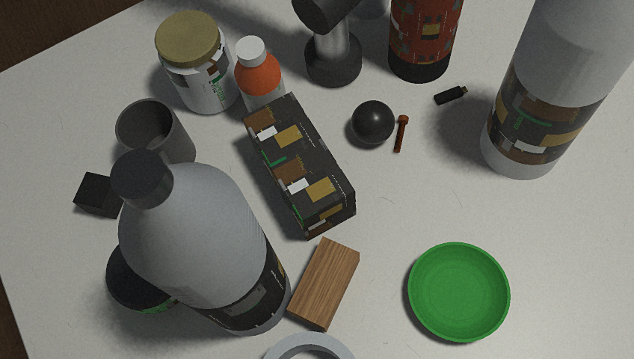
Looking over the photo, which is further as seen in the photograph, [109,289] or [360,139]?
[360,139]

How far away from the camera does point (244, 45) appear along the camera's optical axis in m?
0.55

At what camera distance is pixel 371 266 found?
1.890 ft

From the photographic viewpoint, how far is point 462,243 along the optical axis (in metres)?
0.56

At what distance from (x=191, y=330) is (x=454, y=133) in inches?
14.37

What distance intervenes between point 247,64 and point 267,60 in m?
0.02

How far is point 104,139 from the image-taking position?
667 mm

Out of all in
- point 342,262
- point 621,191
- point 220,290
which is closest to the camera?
point 220,290

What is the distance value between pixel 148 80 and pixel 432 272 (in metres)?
0.43

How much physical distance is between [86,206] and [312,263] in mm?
262

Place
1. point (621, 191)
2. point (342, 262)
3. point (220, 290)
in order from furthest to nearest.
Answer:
point (621, 191) > point (342, 262) > point (220, 290)

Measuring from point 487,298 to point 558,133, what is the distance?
0.18 metres

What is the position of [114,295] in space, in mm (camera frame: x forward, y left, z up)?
(552, 206, -118)

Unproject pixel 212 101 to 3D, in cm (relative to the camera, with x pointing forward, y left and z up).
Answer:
(63.9, 12.3, 9.2)

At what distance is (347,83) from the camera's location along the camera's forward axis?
0.66 m

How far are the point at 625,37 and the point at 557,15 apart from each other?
1.90 inches

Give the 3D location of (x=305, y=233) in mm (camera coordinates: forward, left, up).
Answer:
(568, 12, -57)

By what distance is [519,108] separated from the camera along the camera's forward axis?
19.53 inches

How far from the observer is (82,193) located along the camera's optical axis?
59.7 centimetres

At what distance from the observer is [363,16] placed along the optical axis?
701 mm

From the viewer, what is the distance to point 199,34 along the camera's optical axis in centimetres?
58.1

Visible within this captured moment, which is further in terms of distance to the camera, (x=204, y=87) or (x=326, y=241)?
(x=204, y=87)

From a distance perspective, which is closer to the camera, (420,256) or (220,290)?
(220,290)
